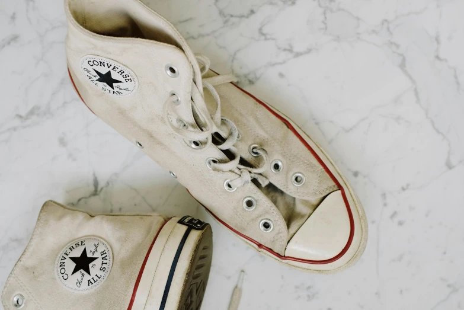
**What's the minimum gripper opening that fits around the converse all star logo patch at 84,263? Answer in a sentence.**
The true width of the converse all star logo patch at 84,263 is 5.7 centimeters.

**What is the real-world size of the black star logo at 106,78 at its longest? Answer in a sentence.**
The estimate for the length of the black star logo at 106,78 is 2.7 centimeters.

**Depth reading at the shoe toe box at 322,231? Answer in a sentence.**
From where the picture was taken, the shoe toe box at 322,231 is about 49.7 centimeters away.

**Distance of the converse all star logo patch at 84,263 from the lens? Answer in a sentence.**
Along the camera's viewing axis, the converse all star logo patch at 84,263 is 48.6 centimeters out.

